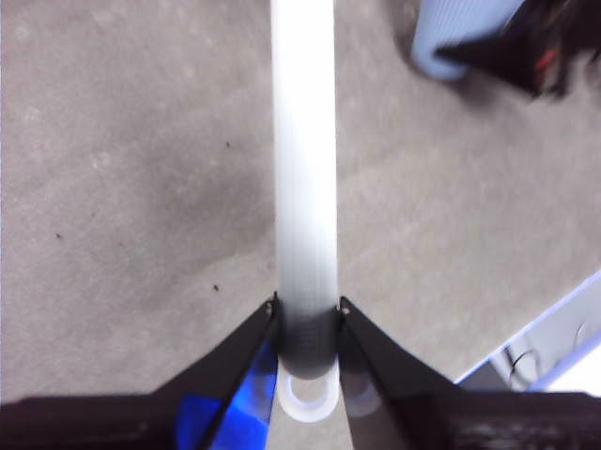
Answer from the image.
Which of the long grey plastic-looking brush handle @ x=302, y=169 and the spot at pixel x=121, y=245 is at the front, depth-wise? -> long grey plastic-looking brush handle @ x=302, y=169
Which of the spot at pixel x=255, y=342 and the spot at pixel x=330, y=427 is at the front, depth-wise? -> spot at pixel x=255, y=342
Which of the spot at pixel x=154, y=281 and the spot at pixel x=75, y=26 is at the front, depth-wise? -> spot at pixel x=154, y=281
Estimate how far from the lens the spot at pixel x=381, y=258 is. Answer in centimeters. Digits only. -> 33.7
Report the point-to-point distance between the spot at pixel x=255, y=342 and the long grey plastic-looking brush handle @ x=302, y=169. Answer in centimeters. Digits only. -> 4.6
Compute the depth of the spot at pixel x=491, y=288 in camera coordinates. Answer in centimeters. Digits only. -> 33.8
